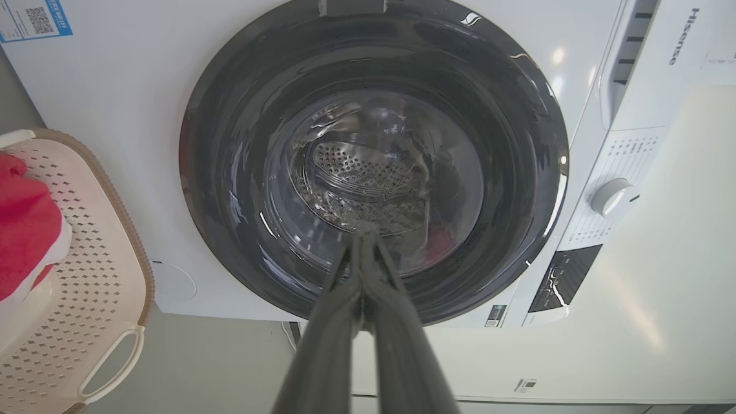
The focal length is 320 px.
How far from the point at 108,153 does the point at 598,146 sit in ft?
2.07

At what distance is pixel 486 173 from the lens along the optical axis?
38.7cm

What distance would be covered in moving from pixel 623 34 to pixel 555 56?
6.3 centimetres

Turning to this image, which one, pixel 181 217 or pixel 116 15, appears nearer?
pixel 116 15

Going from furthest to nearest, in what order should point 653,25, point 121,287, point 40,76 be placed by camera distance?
point 121,287 > point 40,76 > point 653,25

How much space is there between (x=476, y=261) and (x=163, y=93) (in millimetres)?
461

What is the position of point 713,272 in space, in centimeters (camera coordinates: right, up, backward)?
(74.3, -14.3, -64.8)

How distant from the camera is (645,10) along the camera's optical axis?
0.27m

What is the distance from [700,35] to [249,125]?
0.47 meters

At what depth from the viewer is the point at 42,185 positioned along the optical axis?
0.35m

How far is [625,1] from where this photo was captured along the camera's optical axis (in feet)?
0.89

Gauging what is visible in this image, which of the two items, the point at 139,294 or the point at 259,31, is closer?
the point at 259,31

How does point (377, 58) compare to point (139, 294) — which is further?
point (139, 294)

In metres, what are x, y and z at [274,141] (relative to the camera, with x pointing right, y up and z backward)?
(-0.118, 0.083, -0.388)

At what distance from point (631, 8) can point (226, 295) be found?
2.266 feet

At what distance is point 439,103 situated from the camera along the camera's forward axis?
1.133 feet

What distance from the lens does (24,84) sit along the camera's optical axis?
369 millimetres

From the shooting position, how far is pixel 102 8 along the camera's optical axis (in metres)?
0.31

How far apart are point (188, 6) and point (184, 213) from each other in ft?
0.95

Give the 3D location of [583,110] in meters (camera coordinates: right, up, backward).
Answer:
(0.234, 0.105, -0.335)

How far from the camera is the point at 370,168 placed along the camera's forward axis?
43.7 centimetres

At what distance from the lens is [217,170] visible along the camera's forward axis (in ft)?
1.28

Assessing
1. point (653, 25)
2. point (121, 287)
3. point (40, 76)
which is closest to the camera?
point (653, 25)
